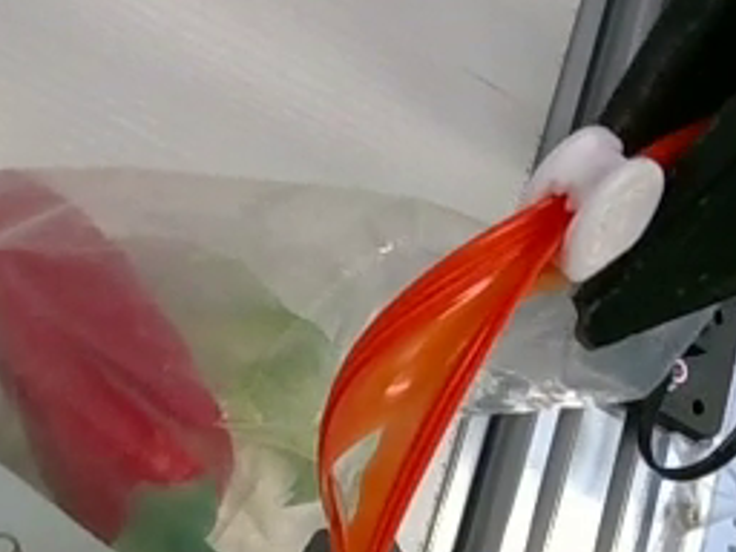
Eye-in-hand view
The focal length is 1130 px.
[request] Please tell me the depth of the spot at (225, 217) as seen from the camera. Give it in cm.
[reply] Maybe 35.9 centimetres.
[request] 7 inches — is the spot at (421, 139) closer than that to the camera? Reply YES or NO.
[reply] NO
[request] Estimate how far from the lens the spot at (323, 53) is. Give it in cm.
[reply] The camera is 39.8 centimetres from the spot at (323, 53).
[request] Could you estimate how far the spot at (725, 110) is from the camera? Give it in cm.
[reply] Looks like 13.5 centimetres.
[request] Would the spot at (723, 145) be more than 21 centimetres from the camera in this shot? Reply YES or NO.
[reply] NO
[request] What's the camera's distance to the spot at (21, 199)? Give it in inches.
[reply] Close to 12.8 inches.
